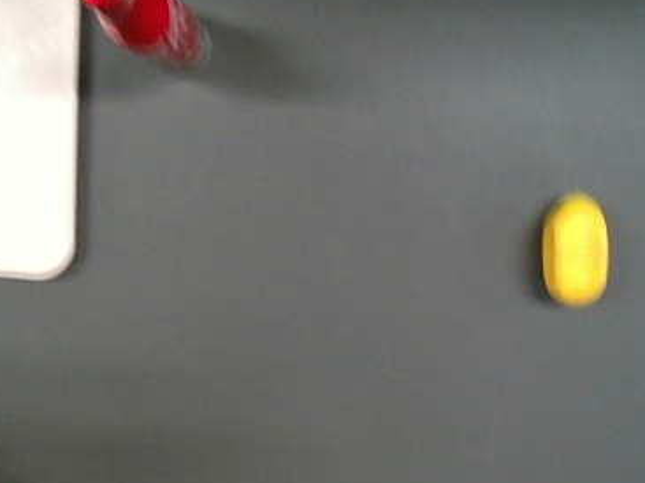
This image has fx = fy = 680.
more remote of the bottle at (141, 11) and point (531, 429) - point (531, 429)
camera range to point (164, 315) - 58.7 centimeters
true distance the bottle at (141, 11) to point (185, 223) - 19.3 centimeters
point (155, 324) z distance from camera - 58.8 centimeters
